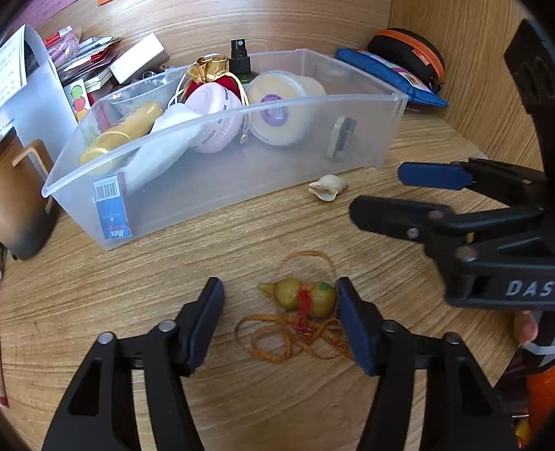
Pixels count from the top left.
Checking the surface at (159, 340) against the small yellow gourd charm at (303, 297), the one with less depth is the surface at (159, 340).
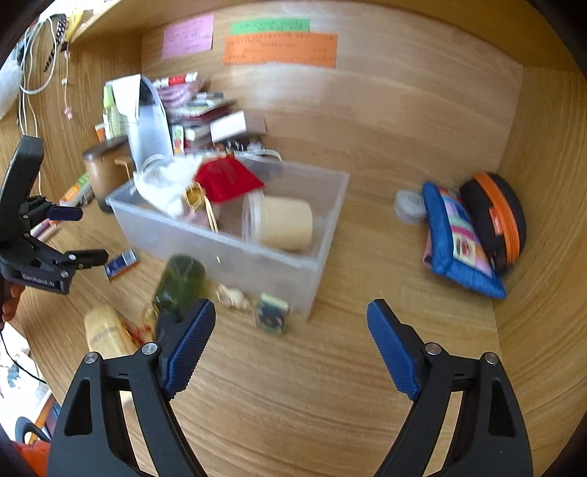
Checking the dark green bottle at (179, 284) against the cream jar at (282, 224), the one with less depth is the dark green bottle.
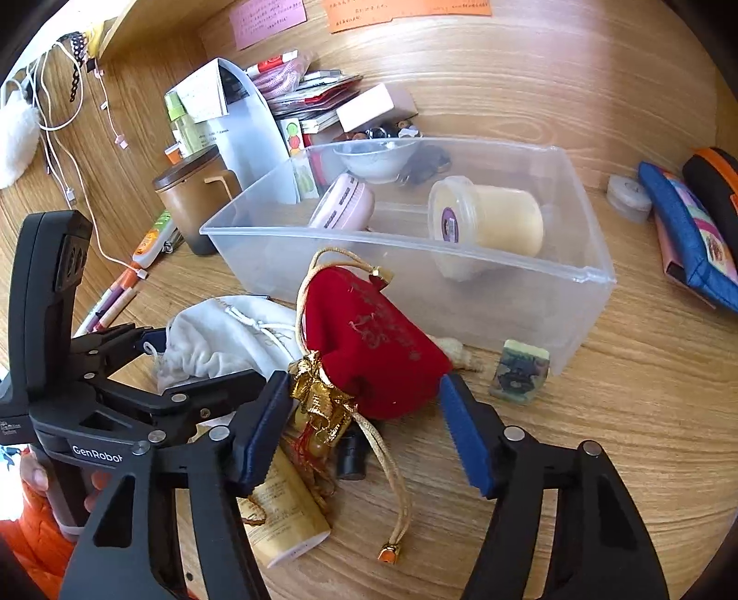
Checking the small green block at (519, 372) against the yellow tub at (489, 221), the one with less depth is the small green block.
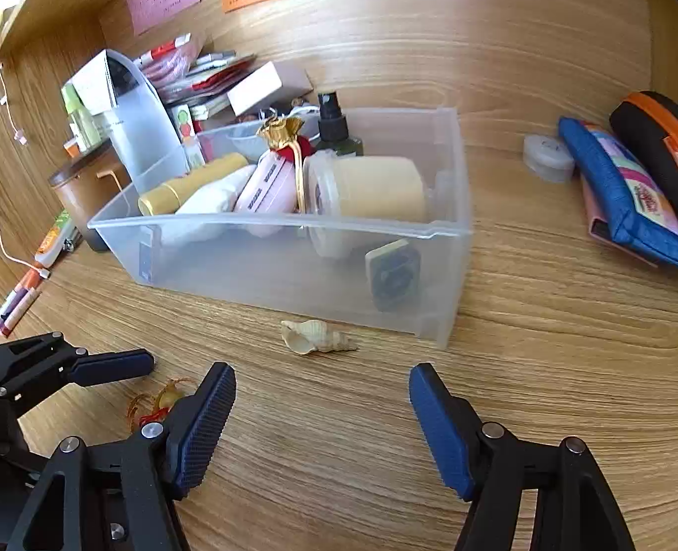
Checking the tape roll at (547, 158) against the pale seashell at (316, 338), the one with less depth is the pale seashell.
